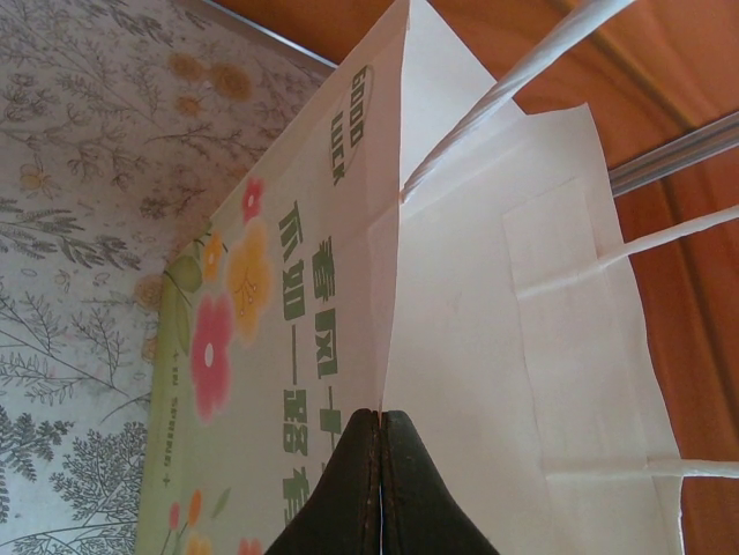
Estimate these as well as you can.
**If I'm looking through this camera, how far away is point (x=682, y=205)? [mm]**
693

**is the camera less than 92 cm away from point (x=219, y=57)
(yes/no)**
Yes.

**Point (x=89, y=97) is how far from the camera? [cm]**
32.8

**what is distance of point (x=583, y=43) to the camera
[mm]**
525

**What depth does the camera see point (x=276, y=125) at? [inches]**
16.8

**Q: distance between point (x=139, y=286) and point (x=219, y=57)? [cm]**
23.1

